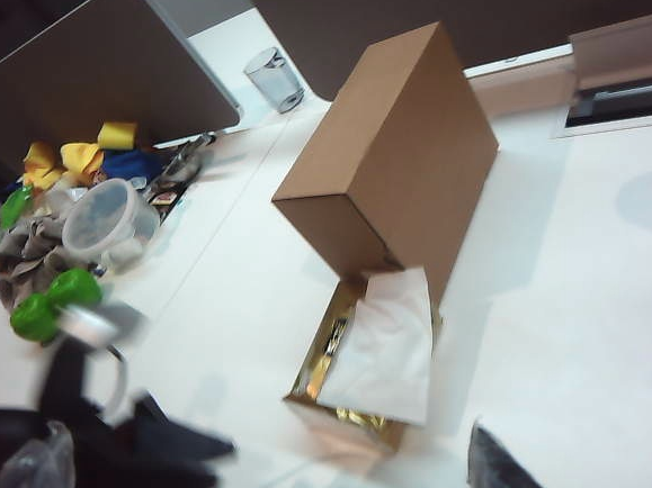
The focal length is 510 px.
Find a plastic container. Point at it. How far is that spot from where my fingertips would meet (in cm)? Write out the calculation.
Where the fingertips would meet: at (271, 433), depth ≈ 9.6 cm
Plastic container: at (112, 224), depth ≈ 98.4 cm
Ahead = object depth - fingertip depth = 98.4 - 9.6 = 88.8 cm
Right of the fingertips ≈ -38.8 cm
Down from the fingertips ≈ -5.7 cm
Straight-line distance = √(ahead² + right² + down²) = √(88.8² + (-38.8)² + (-5.7)²) = 97.1 cm
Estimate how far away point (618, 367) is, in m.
0.379
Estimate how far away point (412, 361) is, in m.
0.418
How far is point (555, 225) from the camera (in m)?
0.493
